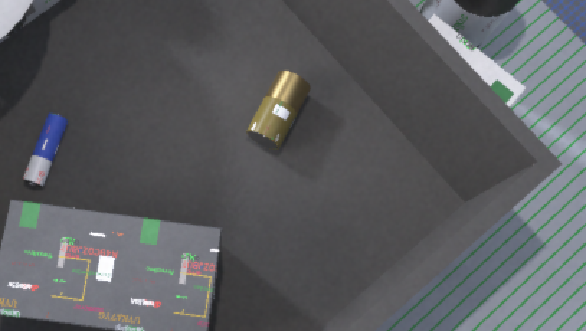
Along the viewing direction, how far away is the surface at (64,262)? Reply in plain English. -> The camera is 41.0 cm from the surface at (64,262).
Where along the depth axis is the battery seen at (45,150), counting from the camera? Reply in plain English. -> 48.2 cm or so.
Estimate the distance from the camera to the surface at (516,307). Reply in plain English. -> It's about 50.9 cm away.
Tell me the distance between the camera and the surface at (271,88). Reply in plain English. -> It's about 50.4 cm away.
which of the surface at (28,302) and the surface at (448,184) does the camera see from farther away
Reply in plain English. -> Probably the surface at (448,184).
If I drew a straight line from the surface at (239,51) to the battery seen at (45,150), how long would it be? Reply in plain English. -> About 15.6 cm.
How far apart are the surface at (42,192) and the surface at (271,88) in real space, point to point? Reply in plain English. -> 17.5 cm or so.
